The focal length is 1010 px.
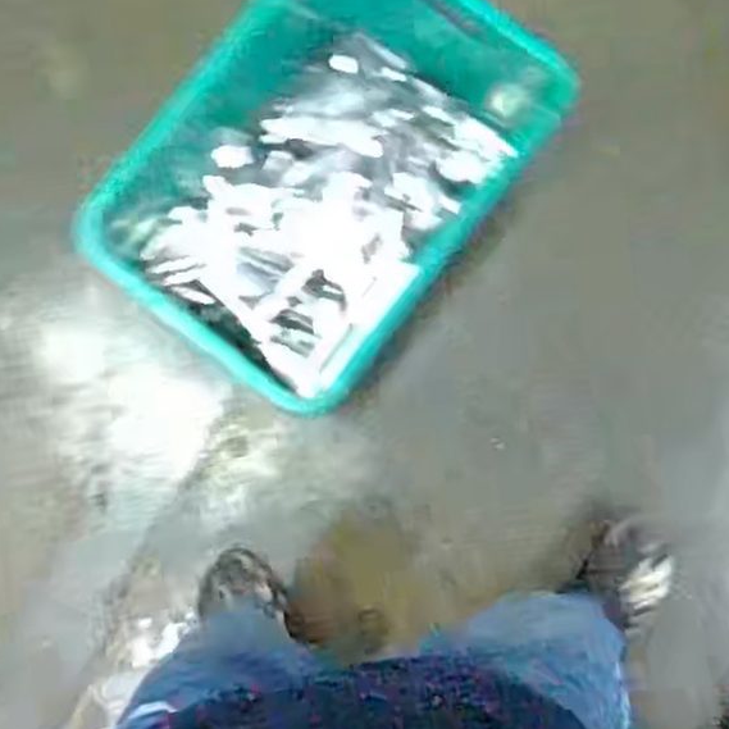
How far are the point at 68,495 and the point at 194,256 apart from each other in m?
0.444

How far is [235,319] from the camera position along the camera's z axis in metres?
1.423

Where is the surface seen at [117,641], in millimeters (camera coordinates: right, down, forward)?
(-374, 418, 1530)

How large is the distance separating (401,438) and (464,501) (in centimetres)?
12.9

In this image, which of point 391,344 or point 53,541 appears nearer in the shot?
point 391,344

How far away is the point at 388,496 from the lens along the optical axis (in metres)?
1.525

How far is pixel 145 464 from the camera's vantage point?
5.090 ft

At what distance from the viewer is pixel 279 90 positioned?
1.460 metres

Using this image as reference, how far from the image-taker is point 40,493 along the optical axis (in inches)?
63.21

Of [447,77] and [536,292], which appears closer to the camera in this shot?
[536,292]

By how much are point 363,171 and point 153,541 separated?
2.125 ft

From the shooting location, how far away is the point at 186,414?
5.090 ft

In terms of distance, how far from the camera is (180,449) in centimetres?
155.4

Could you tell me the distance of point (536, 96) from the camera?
1425 mm

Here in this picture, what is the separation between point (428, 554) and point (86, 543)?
0.523m

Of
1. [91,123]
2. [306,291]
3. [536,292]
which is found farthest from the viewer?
[91,123]

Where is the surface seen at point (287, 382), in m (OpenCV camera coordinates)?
(-0.111, 0.026, 1.452)

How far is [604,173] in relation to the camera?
1246 millimetres

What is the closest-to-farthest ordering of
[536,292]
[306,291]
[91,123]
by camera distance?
[536,292]
[306,291]
[91,123]

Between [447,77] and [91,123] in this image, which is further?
[91,123]

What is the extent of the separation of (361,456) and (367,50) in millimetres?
603

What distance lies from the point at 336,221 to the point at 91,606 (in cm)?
69.4

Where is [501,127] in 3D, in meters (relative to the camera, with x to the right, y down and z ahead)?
(0.196, -0.339, 1.435)
